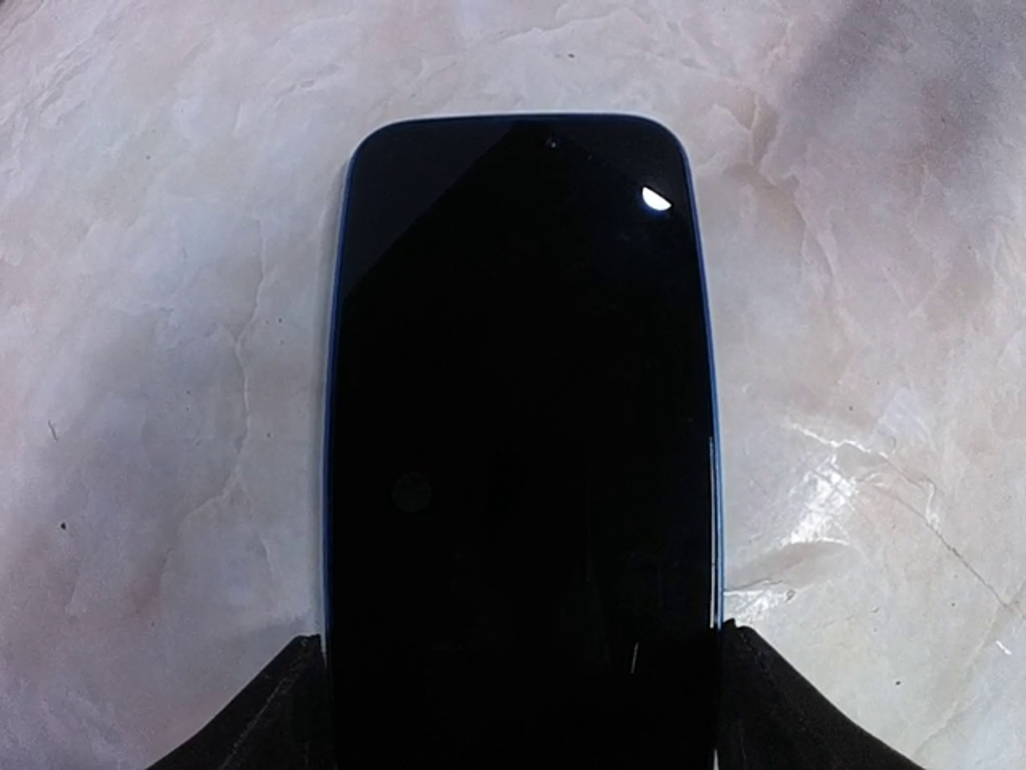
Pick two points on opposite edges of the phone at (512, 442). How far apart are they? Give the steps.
Real size ≈ 7.1 cm
Edges: (326, 442), (715, 442)
Apparent size = 715 - 326 = 389 px
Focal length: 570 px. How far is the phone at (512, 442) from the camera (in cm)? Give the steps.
Distance from the camera = focal length × real size / apparent size = 570 × 7.1 / 389 = 10.4 cm
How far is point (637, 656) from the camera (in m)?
0.090
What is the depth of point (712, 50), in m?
0.128
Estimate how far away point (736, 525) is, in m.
0.103
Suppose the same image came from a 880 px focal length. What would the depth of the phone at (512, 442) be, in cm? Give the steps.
Distance from the camera = focal length × real size / apparent size = 880 × 7.1 / 389 = 16.1 cm
